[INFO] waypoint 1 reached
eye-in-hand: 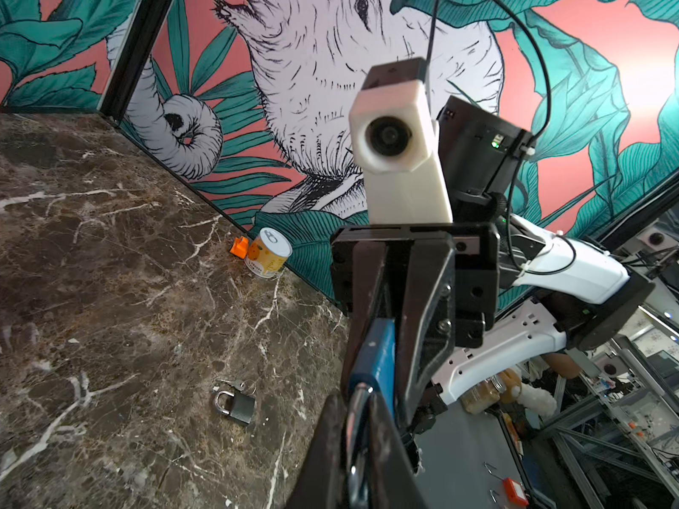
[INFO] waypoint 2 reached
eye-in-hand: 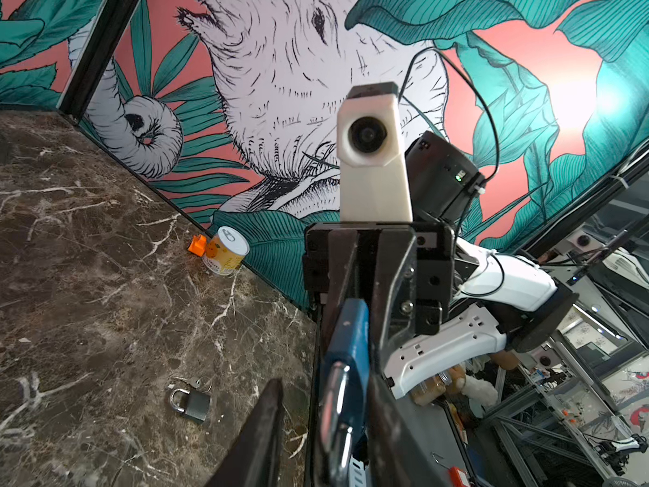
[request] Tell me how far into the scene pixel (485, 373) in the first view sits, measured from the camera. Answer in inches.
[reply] 16.3 inches from the camera.
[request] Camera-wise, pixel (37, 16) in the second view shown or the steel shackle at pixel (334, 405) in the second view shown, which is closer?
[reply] Going with the steel shackle at pixel (334, 405) in the second view shown.
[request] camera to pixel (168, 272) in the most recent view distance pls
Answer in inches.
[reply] Roughly 18.9 inches.
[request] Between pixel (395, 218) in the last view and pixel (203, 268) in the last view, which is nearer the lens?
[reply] The nearer one is pixel (395, 218) in the last view.
